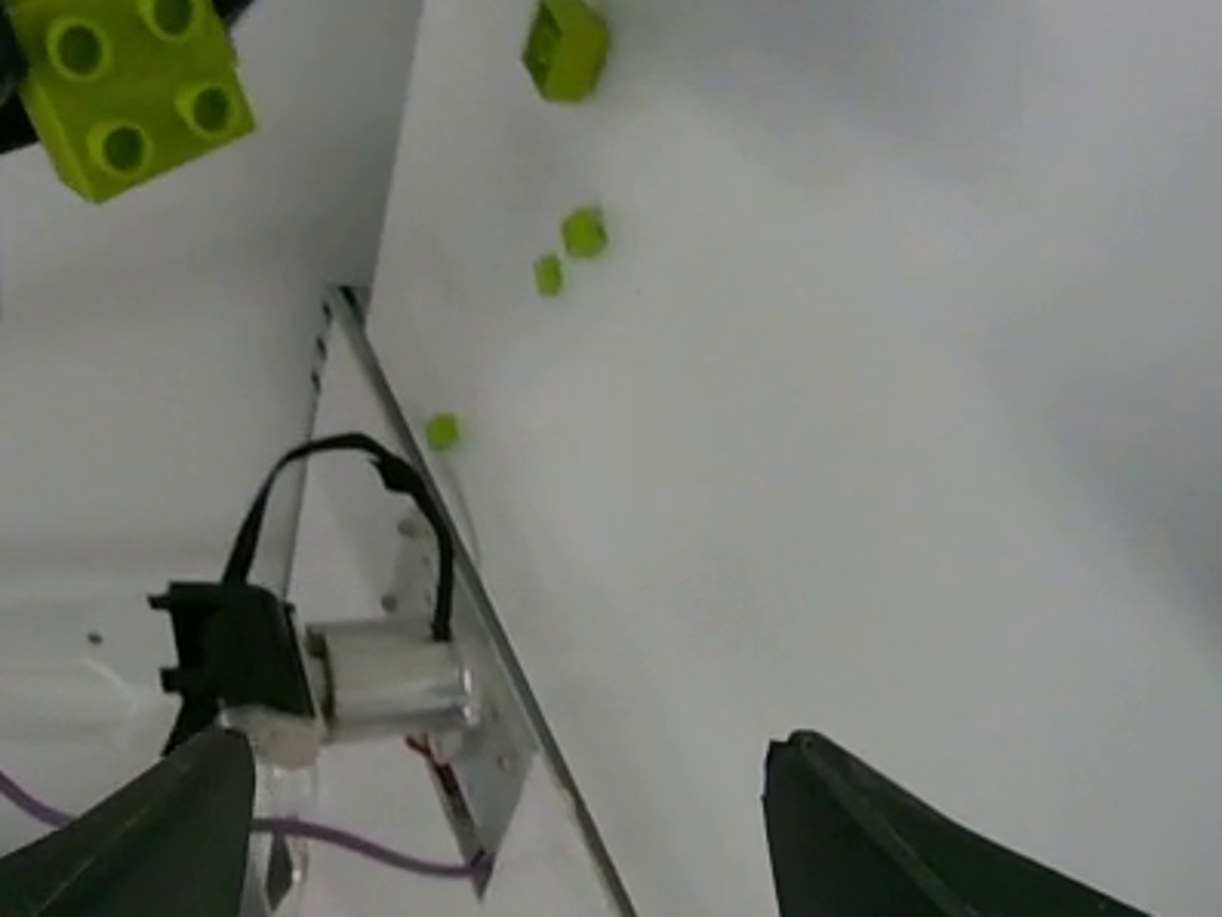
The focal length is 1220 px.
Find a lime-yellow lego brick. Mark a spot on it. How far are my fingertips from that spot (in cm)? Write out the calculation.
Where the fingertips would meet: pixel (507, 751), depth: about 14.9 cm
Lime-yellow lego brick: pixel (133, 90), depth: about 19.1 cm
Ahead = object depth - fingertip depth = 19.1 - 14.9 = 4.2 cm
Right of the fingertips: about -6.0 cm
Down from the fingertips: about -9.9 cm
Distance = sqrt(ahead^2 + right^2 + down^2) = sqrt(4.2^2 + (-6.0)^2 + (-9.9)^2) = 12.3 cm
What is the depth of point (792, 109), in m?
0.386
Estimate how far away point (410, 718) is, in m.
0.644
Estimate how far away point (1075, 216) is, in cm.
29.0
